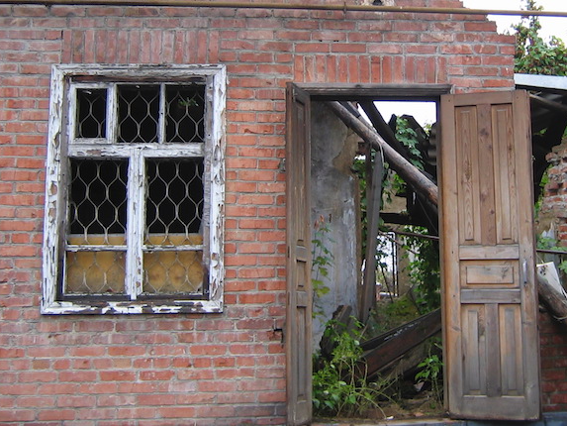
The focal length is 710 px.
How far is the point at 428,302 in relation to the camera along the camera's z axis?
702 cm

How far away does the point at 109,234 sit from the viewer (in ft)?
15.5

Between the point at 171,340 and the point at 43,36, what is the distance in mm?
2161

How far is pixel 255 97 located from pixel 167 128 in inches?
29.7

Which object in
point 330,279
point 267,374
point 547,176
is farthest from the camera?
point 547,176

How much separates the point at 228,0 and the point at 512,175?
7.23 feet

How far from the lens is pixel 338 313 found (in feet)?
20.4

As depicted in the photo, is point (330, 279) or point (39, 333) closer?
point (39, 333)

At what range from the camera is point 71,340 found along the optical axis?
4.54 m

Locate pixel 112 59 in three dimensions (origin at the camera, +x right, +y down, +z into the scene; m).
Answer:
(-1.11, -1.00, 4.74)

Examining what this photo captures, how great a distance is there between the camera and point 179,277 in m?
4.65

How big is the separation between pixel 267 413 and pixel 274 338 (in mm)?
463

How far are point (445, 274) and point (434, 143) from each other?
2719mm

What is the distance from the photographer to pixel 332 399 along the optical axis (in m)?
4.73

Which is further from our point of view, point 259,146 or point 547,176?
point 547,176

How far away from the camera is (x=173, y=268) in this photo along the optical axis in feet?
15.3

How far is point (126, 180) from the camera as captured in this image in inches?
190

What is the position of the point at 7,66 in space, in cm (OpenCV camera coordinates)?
(-179, -95, 480)

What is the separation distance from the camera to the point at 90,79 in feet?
15.6

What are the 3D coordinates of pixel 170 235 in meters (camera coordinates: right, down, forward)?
(-0.73, 0.14, 4.68)

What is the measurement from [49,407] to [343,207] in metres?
3.08

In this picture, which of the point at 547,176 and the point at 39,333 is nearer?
the point at 39,333

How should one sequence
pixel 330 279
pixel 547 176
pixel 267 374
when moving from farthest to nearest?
1. pixel 547 176
2. pixel 330 279
3. pixel 267 374
